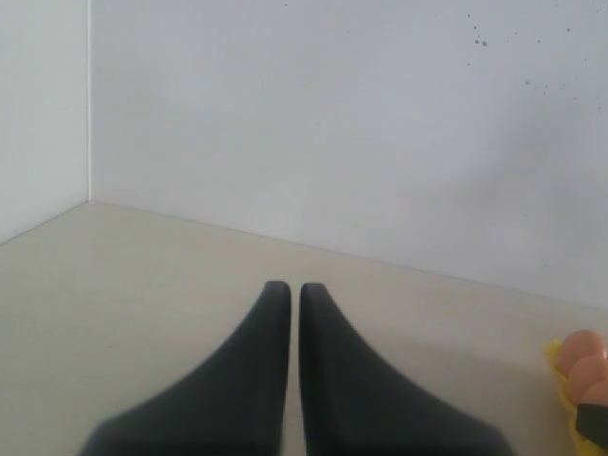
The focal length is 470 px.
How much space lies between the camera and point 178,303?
533 millimetres

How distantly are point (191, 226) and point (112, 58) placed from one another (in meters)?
0.269

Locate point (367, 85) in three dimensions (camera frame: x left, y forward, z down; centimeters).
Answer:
(-8.3, 61.9, -18.9)

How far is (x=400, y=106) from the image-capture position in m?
0.620

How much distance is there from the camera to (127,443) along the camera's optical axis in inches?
2.06

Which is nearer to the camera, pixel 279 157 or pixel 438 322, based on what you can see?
pixel 438 322

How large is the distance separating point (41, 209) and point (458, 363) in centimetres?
57.5

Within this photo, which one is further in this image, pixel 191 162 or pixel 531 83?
pixel 191 162

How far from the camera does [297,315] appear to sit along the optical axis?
0.101m

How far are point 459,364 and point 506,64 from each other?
35.9 cm

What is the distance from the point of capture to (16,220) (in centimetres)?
62.1

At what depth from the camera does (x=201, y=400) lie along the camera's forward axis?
6.6cm

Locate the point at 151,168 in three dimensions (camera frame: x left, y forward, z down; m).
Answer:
(0.235, 0.729, -0.091)

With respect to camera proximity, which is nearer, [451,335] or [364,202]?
[451,335]

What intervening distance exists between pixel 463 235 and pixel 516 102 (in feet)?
0.627

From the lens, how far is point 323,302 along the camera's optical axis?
4.11 inches

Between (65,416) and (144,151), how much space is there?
43.7 cm

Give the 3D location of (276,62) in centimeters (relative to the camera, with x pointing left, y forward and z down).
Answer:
(3.7, 63.0, -22.3)

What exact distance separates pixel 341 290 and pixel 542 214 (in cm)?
29.1

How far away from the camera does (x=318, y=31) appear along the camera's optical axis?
1.981 ft

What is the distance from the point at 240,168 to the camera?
27.53 inches
